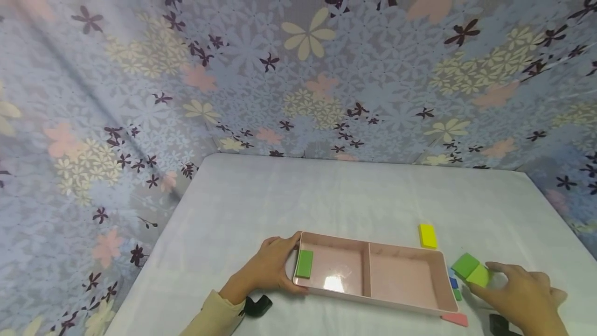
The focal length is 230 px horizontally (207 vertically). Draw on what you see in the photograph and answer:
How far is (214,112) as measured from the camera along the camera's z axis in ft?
2.018

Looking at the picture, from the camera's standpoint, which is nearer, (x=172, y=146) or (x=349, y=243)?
(x=349, y=243)

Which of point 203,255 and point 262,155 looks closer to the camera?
point 203,255

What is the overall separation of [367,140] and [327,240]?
1.022 ft

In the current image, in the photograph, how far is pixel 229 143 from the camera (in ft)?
2.394

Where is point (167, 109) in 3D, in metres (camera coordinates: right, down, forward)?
(-0.325, -0.167, 0.590)

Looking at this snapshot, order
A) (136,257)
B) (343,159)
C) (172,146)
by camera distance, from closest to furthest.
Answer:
1. (136,257)
2. (172,146)
3. (343,159)

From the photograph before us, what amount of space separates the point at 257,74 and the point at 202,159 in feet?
1.360

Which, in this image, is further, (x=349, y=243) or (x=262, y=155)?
(x=262, y=155)

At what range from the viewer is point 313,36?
0.387 meters

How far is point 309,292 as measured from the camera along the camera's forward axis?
0.435m

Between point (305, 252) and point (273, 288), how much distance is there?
0.358ft

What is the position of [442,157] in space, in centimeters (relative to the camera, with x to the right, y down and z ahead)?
(44.4, -3.2, 66.5)

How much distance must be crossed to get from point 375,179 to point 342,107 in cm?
28.7

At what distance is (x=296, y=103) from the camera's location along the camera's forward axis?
0.526 metres

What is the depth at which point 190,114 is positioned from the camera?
0.626 meters

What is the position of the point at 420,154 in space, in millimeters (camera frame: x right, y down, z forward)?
(381, -44, 668)

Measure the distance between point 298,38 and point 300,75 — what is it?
0.253 feet

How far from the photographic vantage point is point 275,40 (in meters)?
0.407

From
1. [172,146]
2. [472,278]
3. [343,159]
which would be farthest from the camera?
[343,159]

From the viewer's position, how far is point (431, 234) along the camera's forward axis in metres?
0.543

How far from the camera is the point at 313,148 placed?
68.9 centimetres

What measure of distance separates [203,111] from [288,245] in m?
0.442
